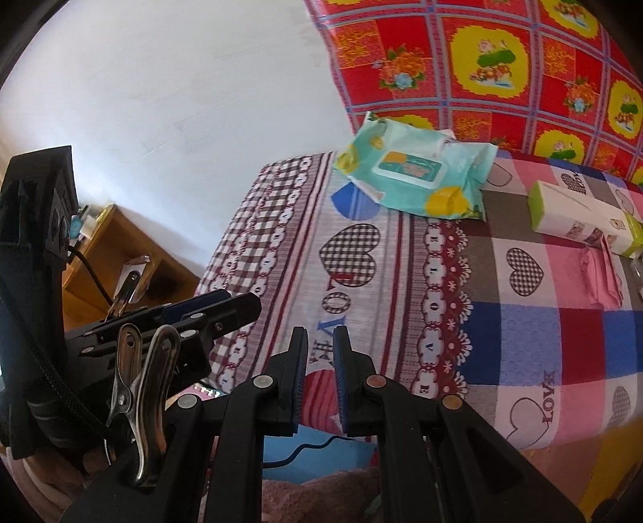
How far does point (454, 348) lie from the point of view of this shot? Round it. 19 centimeters
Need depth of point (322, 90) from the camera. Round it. 30 centimeters
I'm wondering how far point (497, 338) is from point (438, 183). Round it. 19 centimeters
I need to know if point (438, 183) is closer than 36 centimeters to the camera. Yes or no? yes
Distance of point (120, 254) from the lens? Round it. 109 centimeters
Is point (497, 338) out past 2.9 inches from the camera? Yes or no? yes
